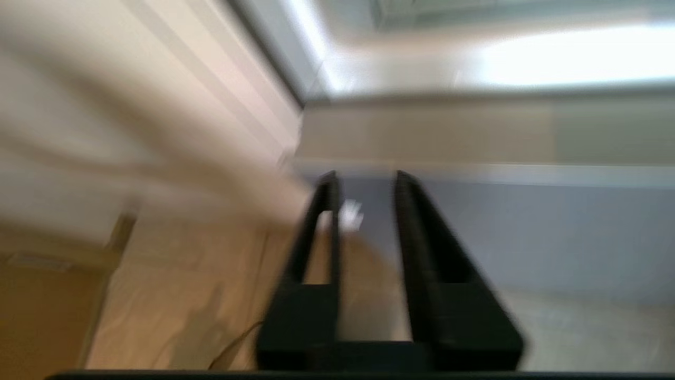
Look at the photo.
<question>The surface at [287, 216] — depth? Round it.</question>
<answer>About 69 centimetres.</answer>
